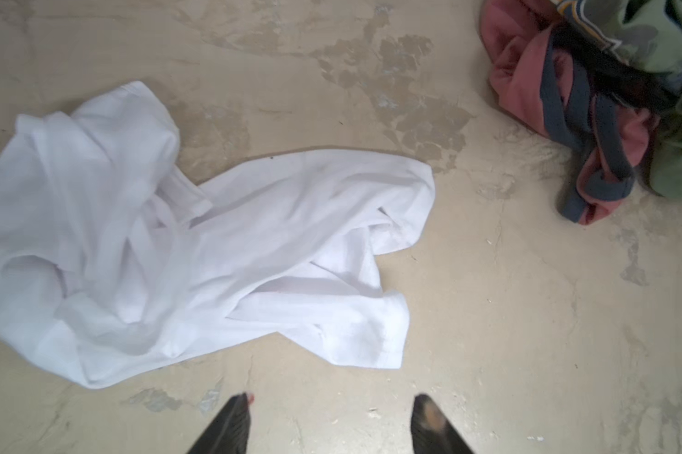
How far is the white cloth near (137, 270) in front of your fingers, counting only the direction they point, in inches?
5.1

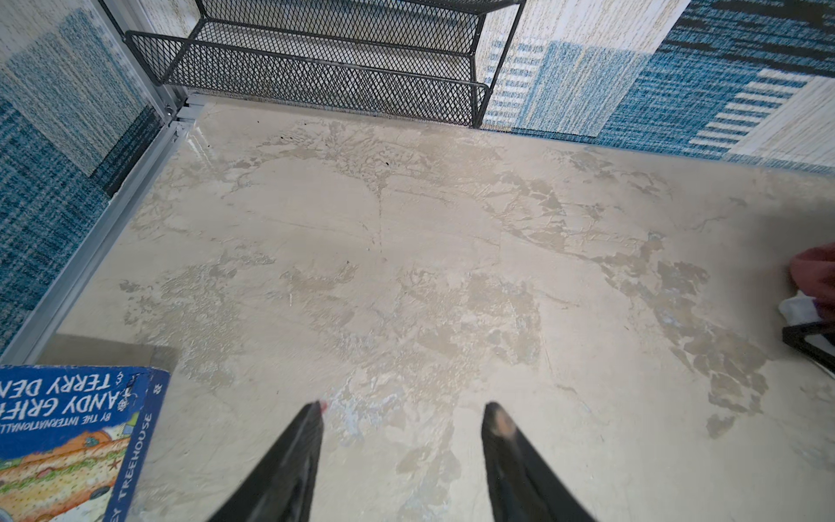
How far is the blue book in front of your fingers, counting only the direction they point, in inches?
2.8

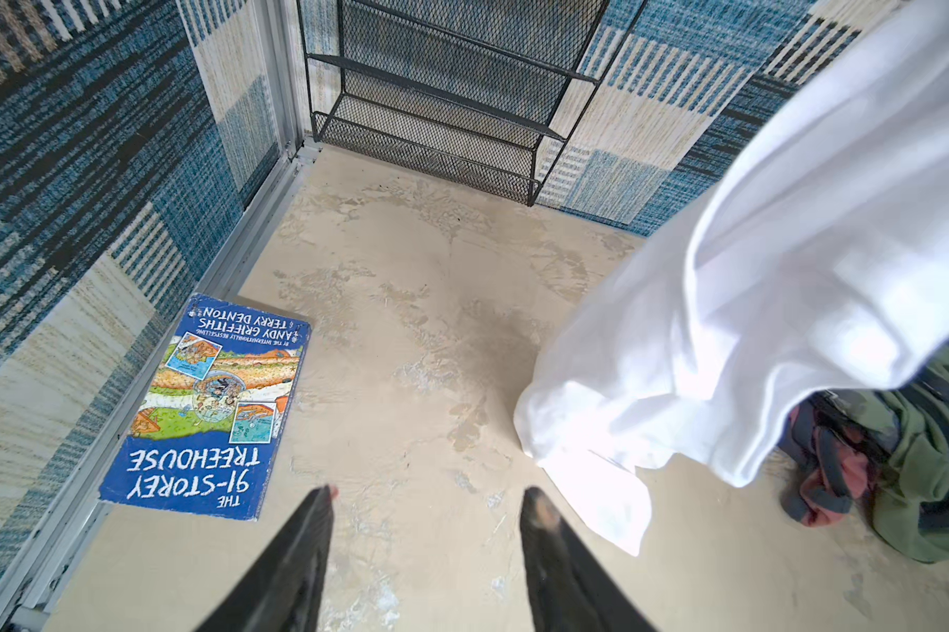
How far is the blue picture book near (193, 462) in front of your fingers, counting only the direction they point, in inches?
7.0

